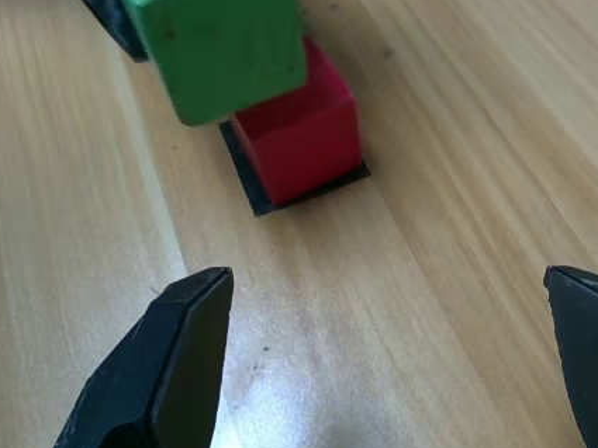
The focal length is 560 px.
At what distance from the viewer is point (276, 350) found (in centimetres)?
18.8

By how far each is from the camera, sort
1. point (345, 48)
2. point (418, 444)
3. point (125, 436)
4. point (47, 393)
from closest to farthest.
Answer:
point (125, 436), point (418, 444), point (47, 393), point (345, 48)

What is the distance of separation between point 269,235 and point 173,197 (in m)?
0.045

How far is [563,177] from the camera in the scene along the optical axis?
0.207 meters

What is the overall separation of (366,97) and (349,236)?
0.071m

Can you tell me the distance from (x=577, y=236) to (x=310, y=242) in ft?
0.318

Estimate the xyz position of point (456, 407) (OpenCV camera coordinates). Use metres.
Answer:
(0.050, 0.058, 0.168)

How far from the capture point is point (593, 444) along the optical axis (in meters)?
0.095

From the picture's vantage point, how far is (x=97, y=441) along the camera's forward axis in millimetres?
75

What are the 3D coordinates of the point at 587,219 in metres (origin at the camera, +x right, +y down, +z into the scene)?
(0.105, -0.002, 0.196)

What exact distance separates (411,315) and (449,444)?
0.145 feet

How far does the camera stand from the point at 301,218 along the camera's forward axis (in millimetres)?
215

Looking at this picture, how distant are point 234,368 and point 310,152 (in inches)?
3.19

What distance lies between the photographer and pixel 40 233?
0.229m

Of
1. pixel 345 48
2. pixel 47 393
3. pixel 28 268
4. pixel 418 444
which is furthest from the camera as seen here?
pixel 345 48

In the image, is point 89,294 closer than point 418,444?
No

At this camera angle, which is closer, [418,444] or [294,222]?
[418,444]

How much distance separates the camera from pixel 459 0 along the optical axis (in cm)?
26.8

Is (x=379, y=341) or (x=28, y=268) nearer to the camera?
(x=379, y=341)

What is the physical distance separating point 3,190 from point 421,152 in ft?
0.582

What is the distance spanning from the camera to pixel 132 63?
27.5 cm

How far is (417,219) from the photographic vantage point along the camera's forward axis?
8.14 inches

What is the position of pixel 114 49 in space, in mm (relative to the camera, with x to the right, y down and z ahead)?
(-90, -85, 283)
